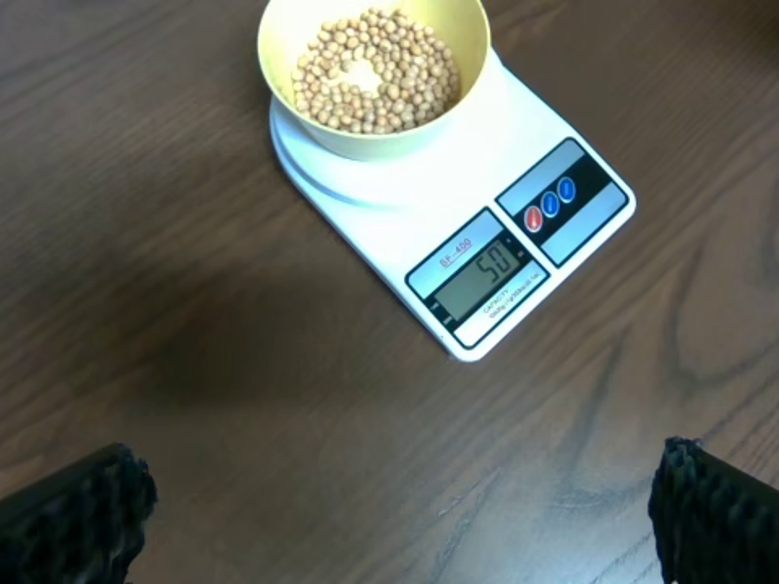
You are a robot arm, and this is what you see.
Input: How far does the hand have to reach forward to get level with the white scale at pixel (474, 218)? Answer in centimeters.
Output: 22.4 cm
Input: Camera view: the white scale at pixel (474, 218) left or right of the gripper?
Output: Right
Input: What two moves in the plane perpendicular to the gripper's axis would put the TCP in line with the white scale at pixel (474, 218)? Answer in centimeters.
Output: 4.1 cm to the right; 2.4 cm down
